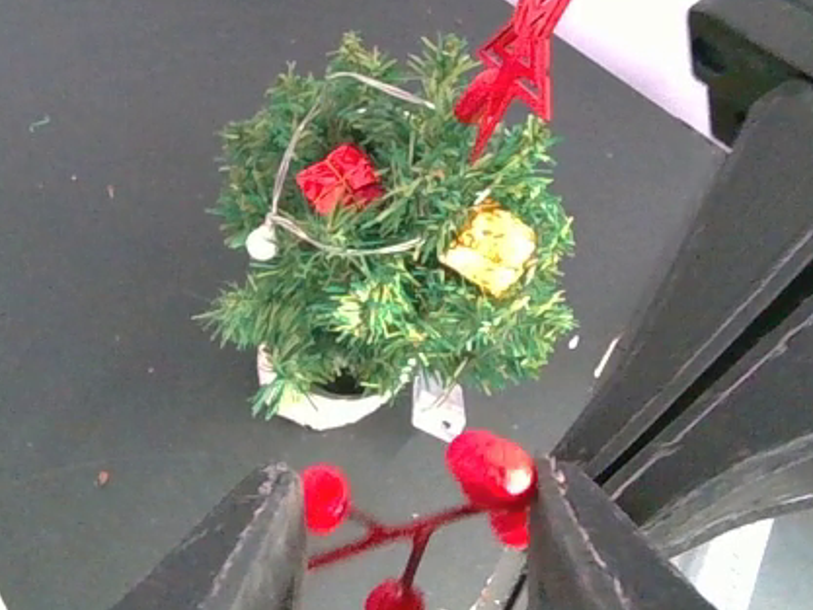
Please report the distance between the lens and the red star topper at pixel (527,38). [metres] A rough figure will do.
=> 0.27 m
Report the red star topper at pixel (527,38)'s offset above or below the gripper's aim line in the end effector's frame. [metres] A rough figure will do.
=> Up: 0.02 m
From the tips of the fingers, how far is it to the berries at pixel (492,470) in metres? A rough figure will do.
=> 0.01 m
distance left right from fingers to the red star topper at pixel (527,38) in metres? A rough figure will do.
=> Right: 0.04 m
